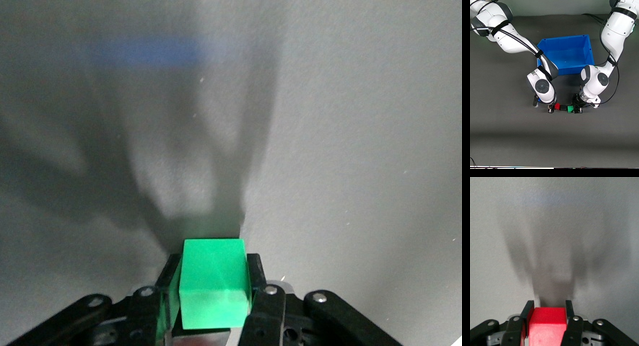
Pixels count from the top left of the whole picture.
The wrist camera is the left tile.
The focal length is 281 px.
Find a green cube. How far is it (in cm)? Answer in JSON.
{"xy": [215, 282], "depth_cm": 13.6}
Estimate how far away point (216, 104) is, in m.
0.12
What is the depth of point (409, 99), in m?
0.14
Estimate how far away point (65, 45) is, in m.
0.10
